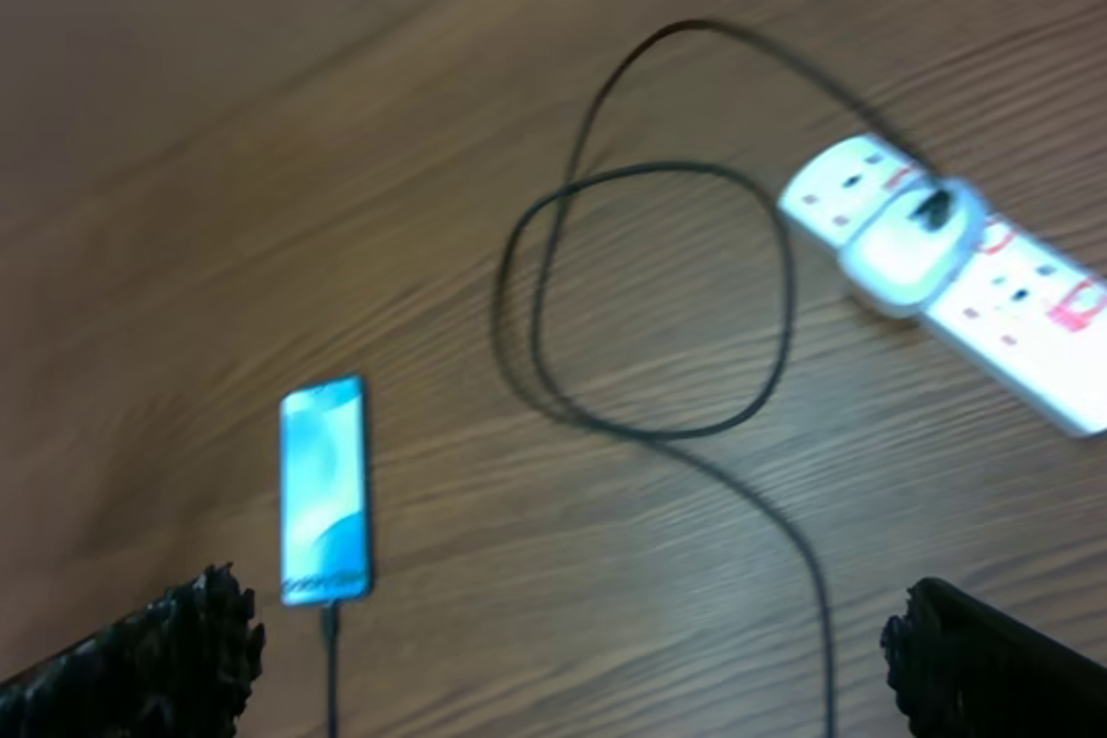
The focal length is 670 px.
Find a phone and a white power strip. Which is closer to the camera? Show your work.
Phone: at (329, 575), depth ~ 46.3 cm
White power strip: at (1067, 339), depth ~ 32.4 cm
Comparison: 32.4 < 46.3
Closer to the camera: white power strip
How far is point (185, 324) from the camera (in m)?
0.59
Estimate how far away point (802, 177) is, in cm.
39.3
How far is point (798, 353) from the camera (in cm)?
39.5
